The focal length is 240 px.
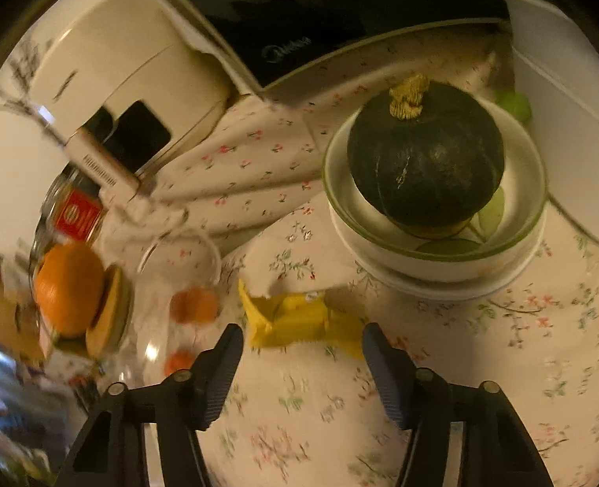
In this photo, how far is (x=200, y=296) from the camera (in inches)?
8.62

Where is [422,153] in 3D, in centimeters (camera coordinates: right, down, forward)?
(5.7, -4.3, 9.8)

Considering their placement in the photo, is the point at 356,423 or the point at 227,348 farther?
the point at 356,423

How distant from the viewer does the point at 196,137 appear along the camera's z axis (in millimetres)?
262

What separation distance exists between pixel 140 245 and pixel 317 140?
0.907 feet

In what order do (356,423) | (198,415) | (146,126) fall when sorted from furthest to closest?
(146,126) → (356,423) → (198,415)

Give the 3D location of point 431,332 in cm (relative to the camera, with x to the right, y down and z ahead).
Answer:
(9.2, 6.0, 14.2)

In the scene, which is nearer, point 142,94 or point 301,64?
point 301,64

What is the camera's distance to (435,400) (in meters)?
0.056

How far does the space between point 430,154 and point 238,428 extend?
0.247m

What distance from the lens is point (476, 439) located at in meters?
0.041

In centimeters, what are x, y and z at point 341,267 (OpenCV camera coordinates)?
(3.5, 2.0, 20.1)

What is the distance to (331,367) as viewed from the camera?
0.536 feet

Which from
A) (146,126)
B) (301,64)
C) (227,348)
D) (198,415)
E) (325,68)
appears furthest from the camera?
(146,126)

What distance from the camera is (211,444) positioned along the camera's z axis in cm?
16.4

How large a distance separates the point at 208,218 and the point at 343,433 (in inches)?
10.72

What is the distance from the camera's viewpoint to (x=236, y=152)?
0.243 metres

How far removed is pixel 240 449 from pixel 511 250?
0.246 meters

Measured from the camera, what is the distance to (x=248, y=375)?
0.623 ft

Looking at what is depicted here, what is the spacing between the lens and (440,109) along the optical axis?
0.091m

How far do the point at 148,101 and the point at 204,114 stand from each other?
0.077 meters

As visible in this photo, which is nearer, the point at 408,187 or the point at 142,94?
the point at 408,187

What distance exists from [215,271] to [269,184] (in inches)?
4.60
